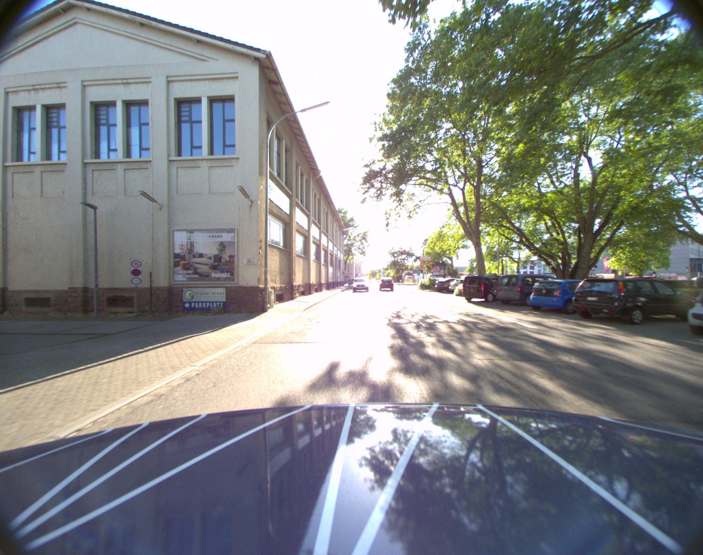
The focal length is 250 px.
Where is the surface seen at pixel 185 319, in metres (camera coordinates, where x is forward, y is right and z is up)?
(10.63, -7.19, -1.70)

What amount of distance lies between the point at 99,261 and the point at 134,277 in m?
2.23

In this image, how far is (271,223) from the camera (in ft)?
43.6

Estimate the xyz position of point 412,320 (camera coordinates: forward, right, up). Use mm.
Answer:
(9479, 2290, -1565)

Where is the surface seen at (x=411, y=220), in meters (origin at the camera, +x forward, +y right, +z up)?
(28.35, 6.69, 6.81)

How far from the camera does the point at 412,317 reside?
33.5ft

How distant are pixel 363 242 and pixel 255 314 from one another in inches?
2419

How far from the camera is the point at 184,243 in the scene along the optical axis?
11095 millimetres

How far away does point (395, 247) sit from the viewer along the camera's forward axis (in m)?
72.8

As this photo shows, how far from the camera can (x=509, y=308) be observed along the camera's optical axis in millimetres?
13234

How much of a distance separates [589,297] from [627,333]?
72.6 inches

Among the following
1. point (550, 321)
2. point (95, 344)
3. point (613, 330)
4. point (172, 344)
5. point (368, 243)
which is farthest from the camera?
point (368, 243)

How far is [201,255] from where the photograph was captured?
11061 millimetres

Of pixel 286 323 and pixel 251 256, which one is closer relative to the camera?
pixel 286 323

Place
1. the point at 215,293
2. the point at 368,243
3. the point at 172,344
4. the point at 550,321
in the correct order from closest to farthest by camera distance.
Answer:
1. the point at 172,344
2. the point at 550,321
3. the point at 215,293
4. the point at 368,243

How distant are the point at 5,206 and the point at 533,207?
117ft

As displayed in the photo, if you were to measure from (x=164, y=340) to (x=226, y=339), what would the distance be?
1823 millimetres

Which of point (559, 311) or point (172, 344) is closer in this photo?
point (172, 344)

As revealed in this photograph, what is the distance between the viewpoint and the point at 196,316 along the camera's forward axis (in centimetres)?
1076

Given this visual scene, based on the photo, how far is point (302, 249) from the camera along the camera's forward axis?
19818 millimetres

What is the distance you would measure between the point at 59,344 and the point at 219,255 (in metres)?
5.52

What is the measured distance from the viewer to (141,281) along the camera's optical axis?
11.3 m

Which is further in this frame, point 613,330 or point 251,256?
point 251,256
